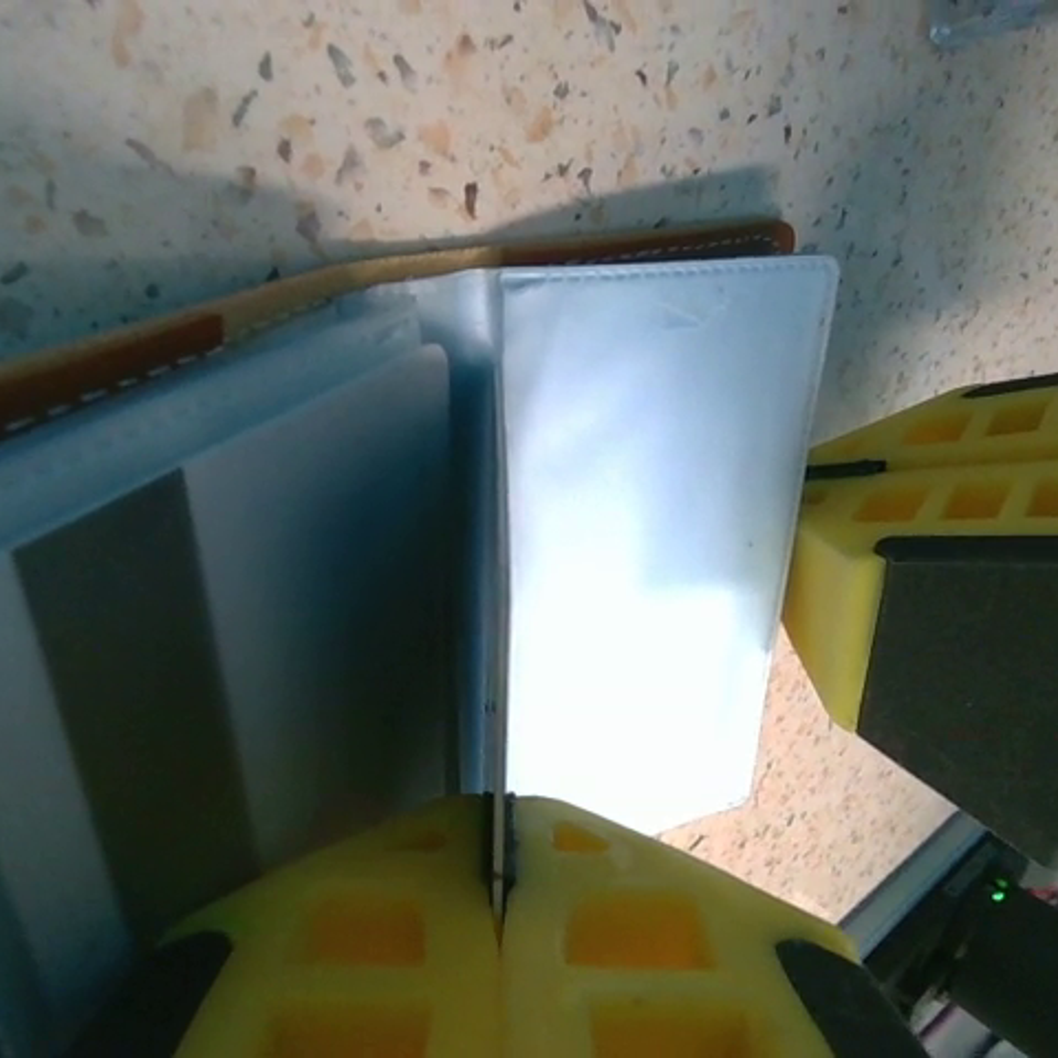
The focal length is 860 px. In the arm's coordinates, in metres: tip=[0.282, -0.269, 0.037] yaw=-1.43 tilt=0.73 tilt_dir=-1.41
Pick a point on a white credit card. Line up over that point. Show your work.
White credit card: at (93, 728)
Going straight down, the gripper lands at: (409, 763)
Gap right in the picture ≈ -0.034 m
Gap up in the picture ≈ 0.028 m
Picture right, in the arm's axes = (cos(yaw), sin(yaw)) = (cos(-1.43), sin(-1.43)) = (0.140, -0.990)
Picture up, in the arm's axes = (-sin(yaw), cos(yaw)) = (0.990, 0.140)
Move = gap right × picture right + gap up × picture up = -0.034 × (0.140, -0.990) + 0.028 × (0.990, 0.140) = (0.023, 0.038) m
Target = tip + move = (0.282, -0.269) + (0.023, 0.038) = (0.305, -0.231) m
Distance to move = √(0.023² + 0.038²) = 0.044 m
Lined up before the move (within 0.02 m)? 0.044 ≥ 0.02, so no
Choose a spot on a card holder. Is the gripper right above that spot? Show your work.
Card holder: at (655, 530)
Going straight down, the gripper lands at: (409, 763)
Gap right in the picture ≈ 0.042 m
Gap up in the picture ≈ 0.018 m
Picture right, in the arm's axes = (cos(yaw), sin(yaw)) = (cos(-1.43), sin(-1.43)) = (0.140, -0.990)
Picture up, in the arm's axes = (-sin(yaw), cos(yaw)) = (0.990, 0.140)
Move = gap right × picture right + gap up × picture up = 0.042 × (0.140, -0.990) + 0.018 × (0.990, 0.140) = (0.024, -0.039) m
Target = tip + move = (0.282, -0.269) + (0.024, -0.039) = (0.306, -0.308) m
Distance to move = √(0.024² + (-0.039)²) = 0.046 m
Lined up (within 0.02 m)? 0.046 ≥ 0.02, so no
